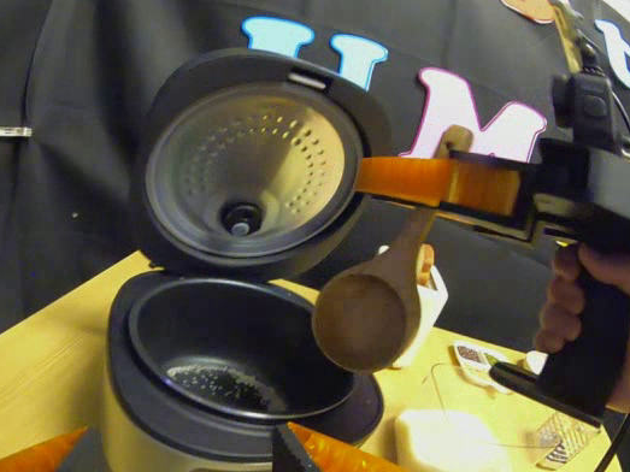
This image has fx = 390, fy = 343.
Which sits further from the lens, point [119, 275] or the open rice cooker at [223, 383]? Point [119, 275]
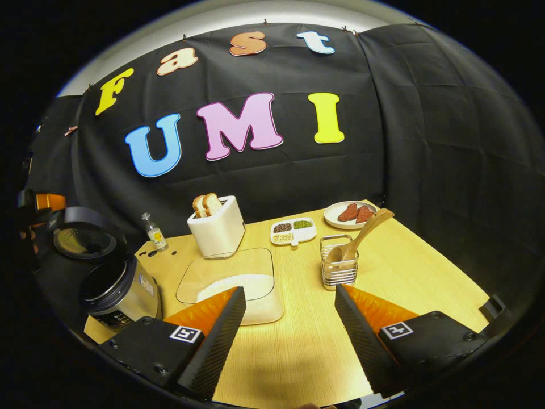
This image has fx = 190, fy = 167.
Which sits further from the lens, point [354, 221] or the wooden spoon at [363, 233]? Point [354, 221]
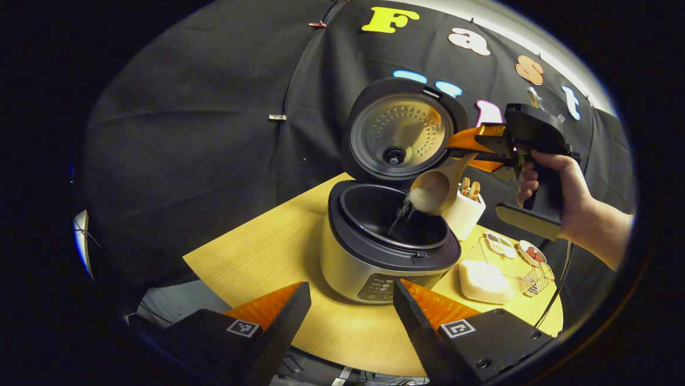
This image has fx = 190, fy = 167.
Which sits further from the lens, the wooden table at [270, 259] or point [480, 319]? The wooden table at [270, 259]
